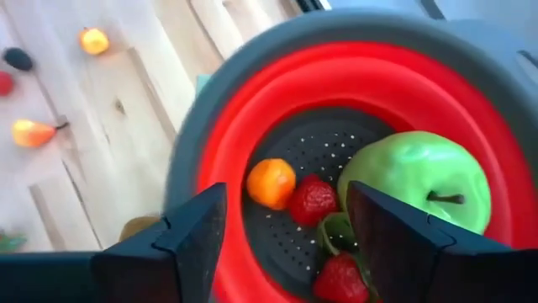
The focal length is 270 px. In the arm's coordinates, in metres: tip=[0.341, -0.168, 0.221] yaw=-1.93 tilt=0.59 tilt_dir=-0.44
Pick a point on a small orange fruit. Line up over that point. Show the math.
Small orange fruit: at (271, 183)
Where the gripper would land: (279, 202)
Offset right in the picture: about -0.006 m
Offset up in the picture: about 0.012 m
Picture right, in the arm's axes = (cos(yaw), sin(yaw)) = (cos(-1.93), sin(-1.93)) = (-0.352, -0.936)
Picture up, in the arm's axes = (-sin(yaw), cos(yaw)) = (0.936, -0.352)
Move = offset right * picture right + offset up * picture up = -0.006 * (-0.352, -0.936) + 0.012 * (0.936, -0.352) = (0.013, 0.001) m
Goal = tip + move = (0.341, -0.168) + (0.013, 0.001) = (0.354, -0.167) m
Distance to move = sqrt(0.013^2 + 0.001^2) = 0.013 m
Lined up before the move (within 0.02 m)? 0.013 < 0.02, so yes
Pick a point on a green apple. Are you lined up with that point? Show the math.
Green apple: at (416, 180)
Where the gripper would land: (279, 202)
Offset right in the picture: about 0.064 m
Offset up in the picture: about 0.010 m
Picture right, in the arm's axes = (cos(yaw), sin(yaw)) = (cos(-1.93), sin(-1.93)) = (-0.352, -0.936)
Picture up, in the arm's axes = (-sin(yaw), cos(yaw)) = (0.936, -0.352)
Move = offset right * picture right + offset up * picture up = 0.064 * (-0.352, -0.936) + 0.010 * (0.936, -0.352) = (-0.013, -0.063) m
Goal = tip + move = (0.341, -0.168) + (-0.013, -0.063) = (0.328, -0.231) m
Distance to move = sqrt((-0.013)^2 + (-0.063)^2) = 0.064 m
Lined up (within 0.02 m)? 0.064 >= 0.02, so no
